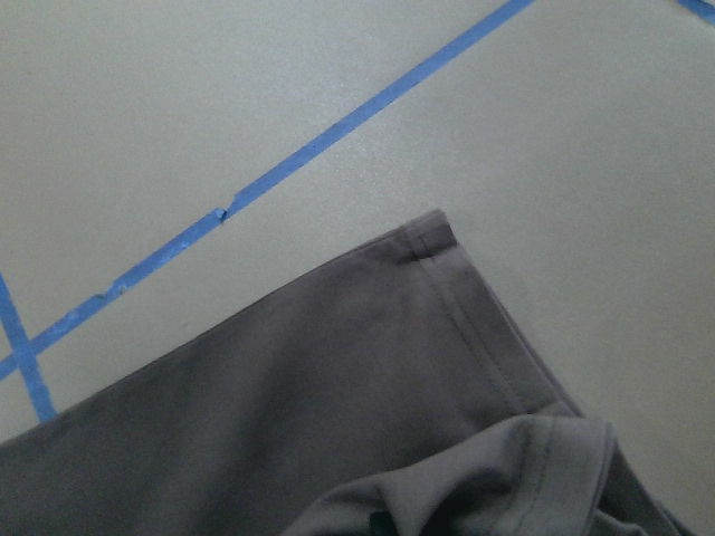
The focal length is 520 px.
> Please tell me the depth of point column 317, row 111 as seen from the camera. Use meters. A rough figure will do.
0.29
> Which has the larger distance to the camera, point column 74, row 176 or point column 606, row 124?
point column 74, row 176
> What depth would a depth sensor at the camera report for point column 115, row 314? Use meters. A rough figure will do.
0.27
> Estimate how far from the lens point column 690, row 252 is. Use meters. A rough figure will do.
0.23
> How far is point column 225, row 432 from where the picture was taken? Use meters. A rough figure will do.
0.23
> depth of point column 673, row 112
Use meters. A rough figure will do.
0.25
